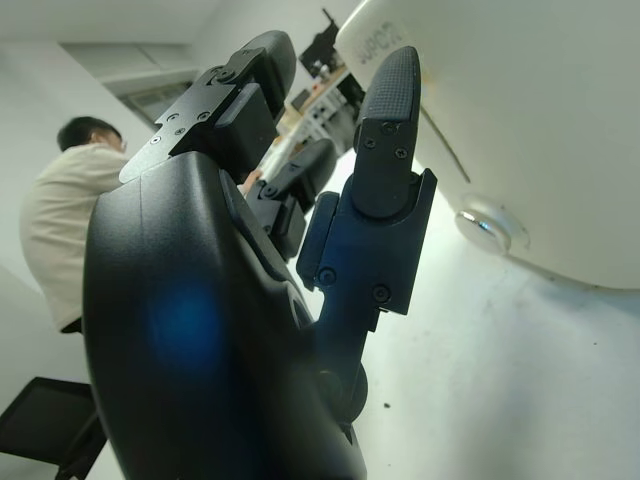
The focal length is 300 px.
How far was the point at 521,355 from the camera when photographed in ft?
0.40

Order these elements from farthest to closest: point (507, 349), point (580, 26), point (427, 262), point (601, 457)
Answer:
point (427, 262), point (507, 349), point (601, 457), point (580, 26)

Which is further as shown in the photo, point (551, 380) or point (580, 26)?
point (551, 380)

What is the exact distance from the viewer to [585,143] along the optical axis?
3.06 inches

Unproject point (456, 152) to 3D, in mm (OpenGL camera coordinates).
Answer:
(54, 30, -111)

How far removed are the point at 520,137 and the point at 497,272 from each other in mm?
88

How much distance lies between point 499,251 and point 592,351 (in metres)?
0.05

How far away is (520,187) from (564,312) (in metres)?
0.06

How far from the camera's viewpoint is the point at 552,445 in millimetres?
95

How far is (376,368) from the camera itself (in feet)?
0.56

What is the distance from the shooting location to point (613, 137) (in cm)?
7.2

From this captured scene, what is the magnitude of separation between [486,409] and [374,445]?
5.5 centimetres

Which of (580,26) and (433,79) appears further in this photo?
(433,79)

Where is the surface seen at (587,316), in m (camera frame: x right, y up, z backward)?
(0.107, -0.033, -0.113)

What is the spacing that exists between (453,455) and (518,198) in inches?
3.96

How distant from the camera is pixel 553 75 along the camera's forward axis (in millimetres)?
71

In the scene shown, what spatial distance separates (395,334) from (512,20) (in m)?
0.15

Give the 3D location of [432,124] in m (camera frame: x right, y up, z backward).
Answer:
(0.045, 0.040, -0.110)

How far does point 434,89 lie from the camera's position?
9.7cm

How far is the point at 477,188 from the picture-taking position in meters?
0.12

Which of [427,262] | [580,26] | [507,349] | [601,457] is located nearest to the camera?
[580,26]

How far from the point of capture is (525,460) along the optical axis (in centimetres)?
9.8

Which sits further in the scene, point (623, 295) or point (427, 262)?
point (427, 262)
